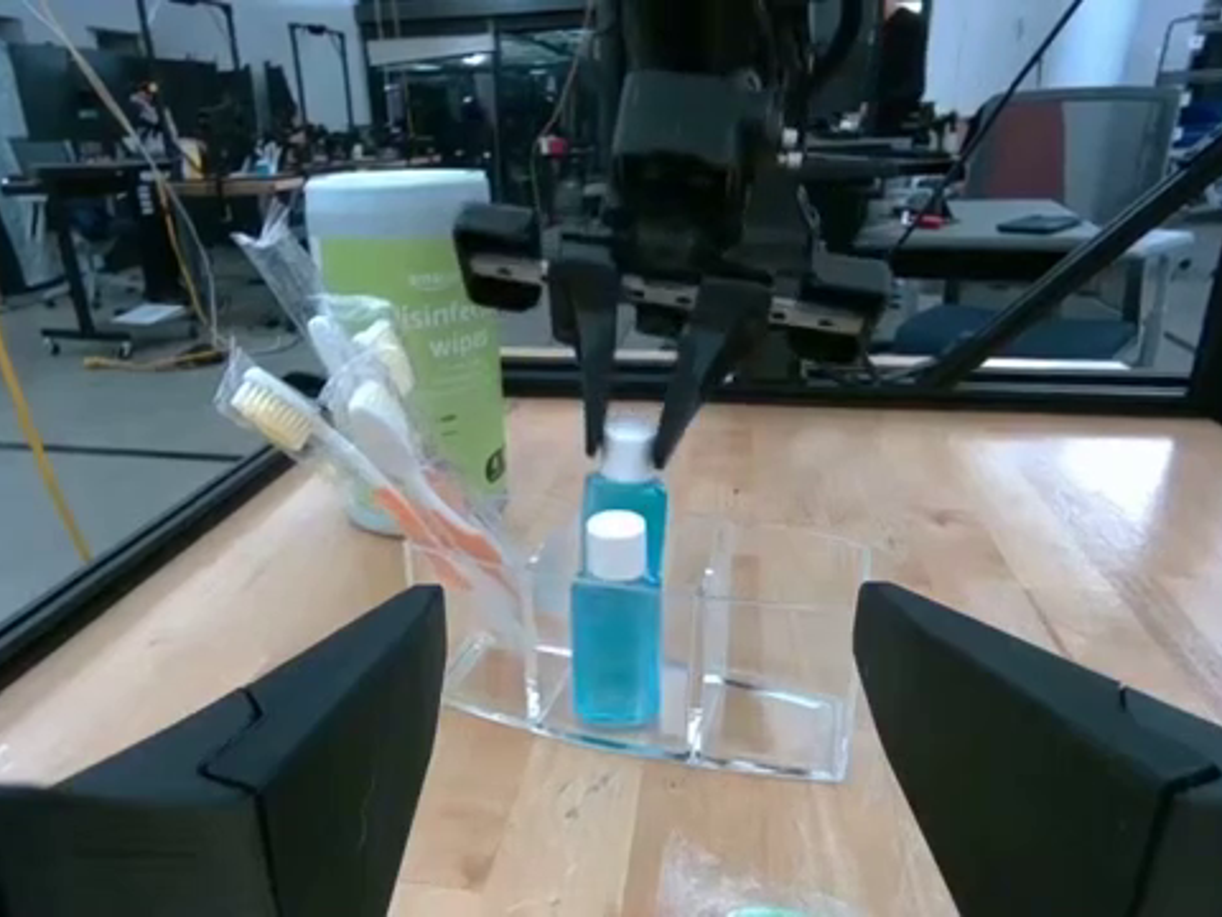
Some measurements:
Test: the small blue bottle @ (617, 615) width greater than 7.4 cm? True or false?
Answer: False.
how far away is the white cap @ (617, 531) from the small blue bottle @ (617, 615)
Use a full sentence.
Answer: As the crow flies, the small blue bottle @ (617, 615) to the white cap @ (617, 531) is 3.3 cm.
